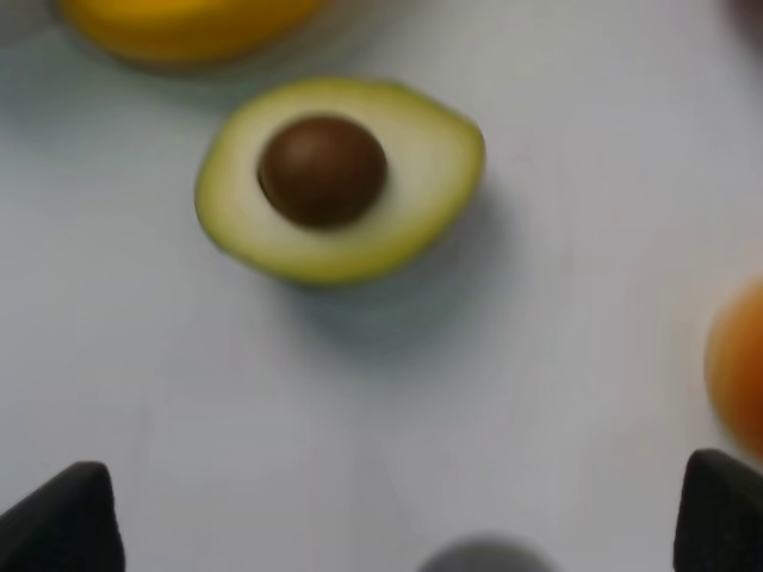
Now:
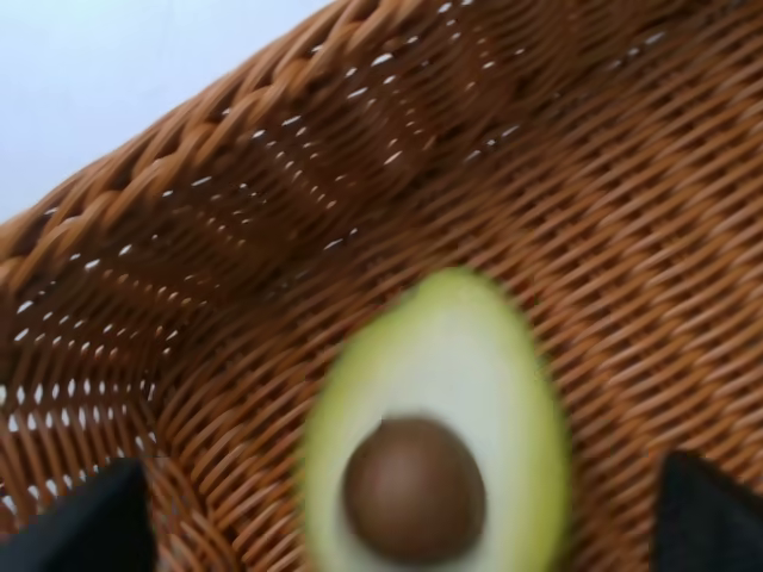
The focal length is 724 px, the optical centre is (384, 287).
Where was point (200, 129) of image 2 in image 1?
out of view
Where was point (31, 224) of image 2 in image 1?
out of view
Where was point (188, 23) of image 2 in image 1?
out of view
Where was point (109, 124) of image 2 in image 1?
out of view
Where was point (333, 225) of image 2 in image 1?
out of view
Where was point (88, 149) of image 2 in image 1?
out of view
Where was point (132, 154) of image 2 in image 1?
out of view
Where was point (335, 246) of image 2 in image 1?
out of view
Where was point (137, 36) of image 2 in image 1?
out of view
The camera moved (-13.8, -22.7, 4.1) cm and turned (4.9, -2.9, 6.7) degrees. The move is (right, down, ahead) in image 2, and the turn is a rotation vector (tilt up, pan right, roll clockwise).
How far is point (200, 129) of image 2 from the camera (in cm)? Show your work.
Same point in image 1: out of view, so can't triangulate
Depth ≈ 16.9 cm
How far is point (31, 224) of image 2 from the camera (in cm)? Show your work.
Same point in image 1: out of view, so can't triangulate
Depth ≈ 17.0 cm
